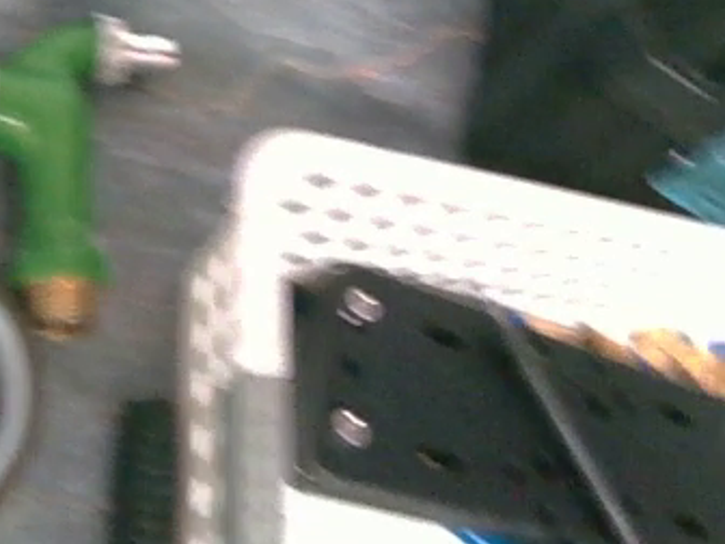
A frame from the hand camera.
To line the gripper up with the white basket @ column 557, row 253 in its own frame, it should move 6.2 centimeters to the right and 8.6 centimeters down.
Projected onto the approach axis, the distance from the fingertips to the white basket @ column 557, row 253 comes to 18.5 centimeters.
